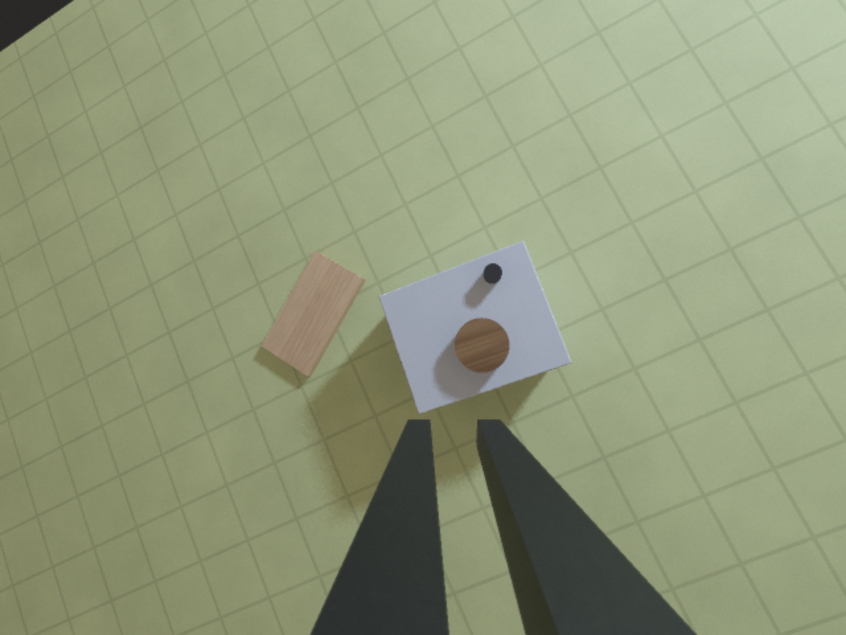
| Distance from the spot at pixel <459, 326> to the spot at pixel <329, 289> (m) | 0.087 m |
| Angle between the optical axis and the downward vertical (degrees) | 10 deg |
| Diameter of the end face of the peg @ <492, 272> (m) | 0.008 m |
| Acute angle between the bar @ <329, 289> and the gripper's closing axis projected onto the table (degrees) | 60 deg |
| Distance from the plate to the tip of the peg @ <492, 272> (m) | 0.007 m |
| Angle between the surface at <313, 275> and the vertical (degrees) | 90 deg |
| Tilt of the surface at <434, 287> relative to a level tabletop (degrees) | 0 deg |
